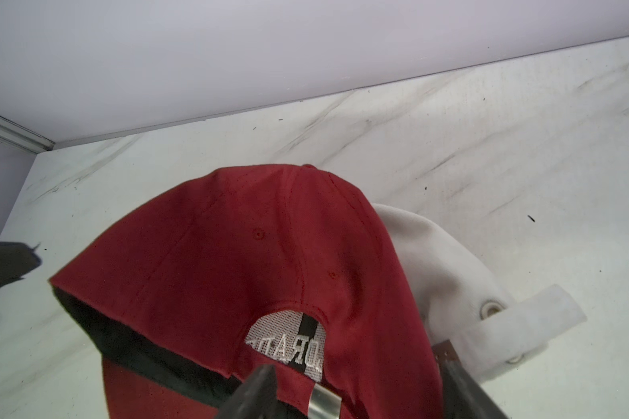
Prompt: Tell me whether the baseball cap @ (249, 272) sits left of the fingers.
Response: Yes.

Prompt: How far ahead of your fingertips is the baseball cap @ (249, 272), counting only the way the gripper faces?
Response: 8.5 cm.

